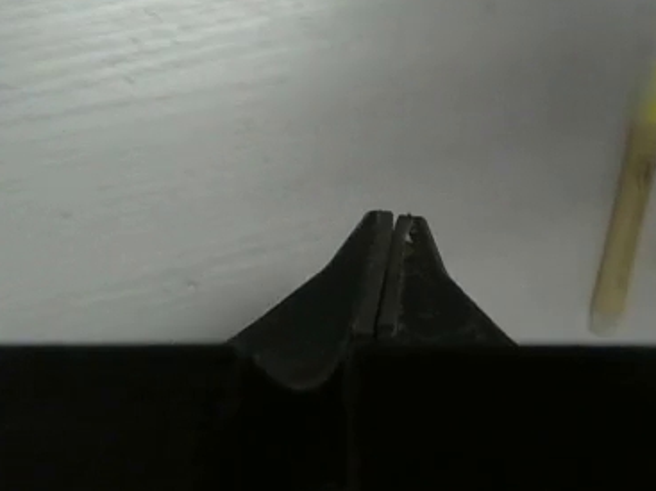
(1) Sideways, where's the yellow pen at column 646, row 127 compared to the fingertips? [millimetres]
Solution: 93 mm to the right
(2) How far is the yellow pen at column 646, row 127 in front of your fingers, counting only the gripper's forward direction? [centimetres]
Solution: around 10.1 cm
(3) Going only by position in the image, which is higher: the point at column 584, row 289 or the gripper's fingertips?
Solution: the gripper's fingertips
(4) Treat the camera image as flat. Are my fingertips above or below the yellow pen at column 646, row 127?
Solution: below
